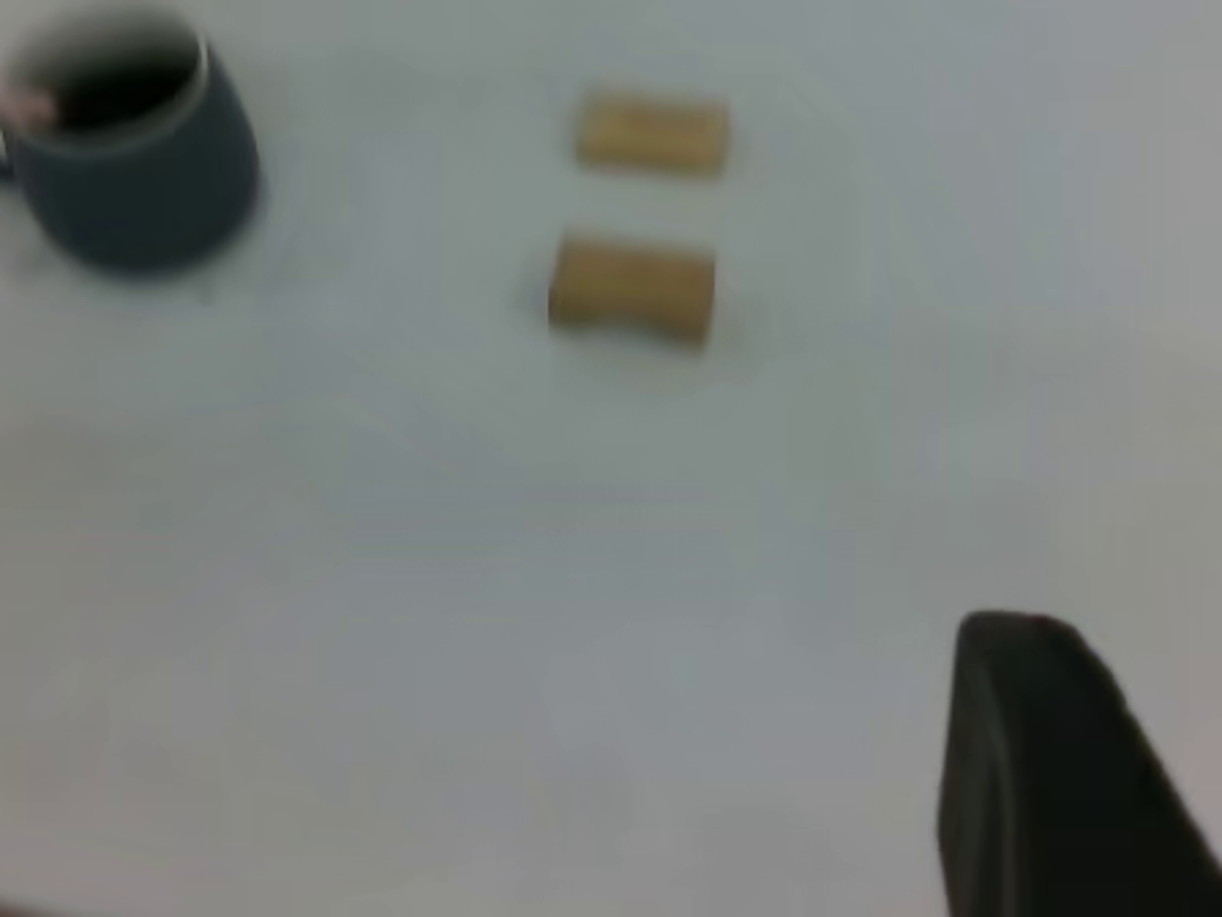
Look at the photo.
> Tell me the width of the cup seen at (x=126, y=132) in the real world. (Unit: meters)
0.088 meters
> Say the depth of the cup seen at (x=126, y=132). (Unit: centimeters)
63.9 centimeters
